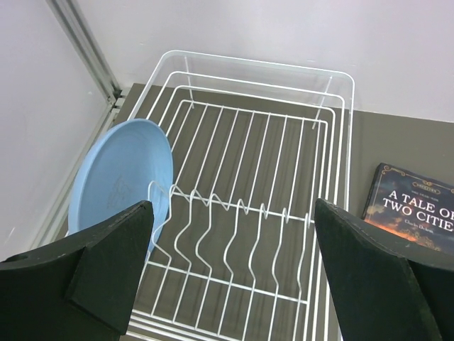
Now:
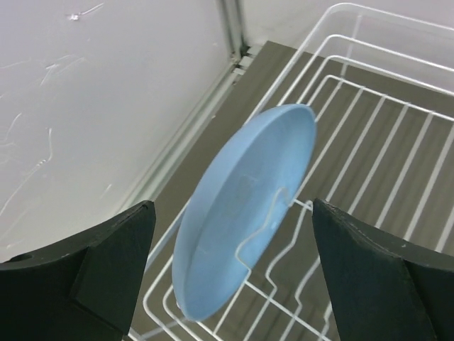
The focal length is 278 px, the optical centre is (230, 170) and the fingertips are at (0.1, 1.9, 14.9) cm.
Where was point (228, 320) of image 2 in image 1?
[161, 303]
